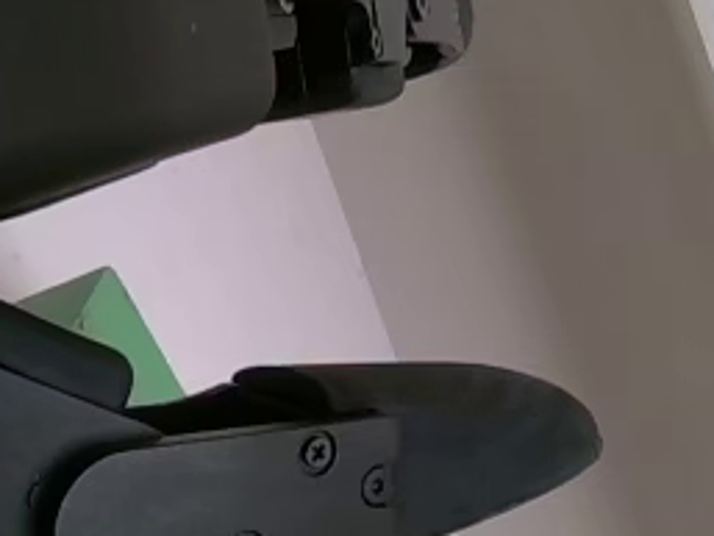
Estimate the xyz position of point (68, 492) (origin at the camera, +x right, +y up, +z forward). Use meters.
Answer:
(-0.023, -0.018, 0.085)

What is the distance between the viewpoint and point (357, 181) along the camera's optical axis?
0.582 meters

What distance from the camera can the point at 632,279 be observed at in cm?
56.7

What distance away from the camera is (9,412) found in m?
0.083

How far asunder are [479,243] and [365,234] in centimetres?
5.8

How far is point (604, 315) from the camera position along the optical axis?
1.882ft

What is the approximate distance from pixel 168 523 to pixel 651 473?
52.9cm

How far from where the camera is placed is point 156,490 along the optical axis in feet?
0.294

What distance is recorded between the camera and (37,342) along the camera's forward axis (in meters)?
0.086

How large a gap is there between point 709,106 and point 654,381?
137 millimetres

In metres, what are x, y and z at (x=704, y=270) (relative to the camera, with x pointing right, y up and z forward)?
(0.165, -0.003, 0.558)

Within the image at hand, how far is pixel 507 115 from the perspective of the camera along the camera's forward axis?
1.850 feet

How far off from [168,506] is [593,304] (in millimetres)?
501

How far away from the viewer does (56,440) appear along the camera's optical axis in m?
0.086

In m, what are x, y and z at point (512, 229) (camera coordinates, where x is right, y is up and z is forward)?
(0.076, 0.018, 0.573)

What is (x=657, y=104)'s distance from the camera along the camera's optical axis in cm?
54.7
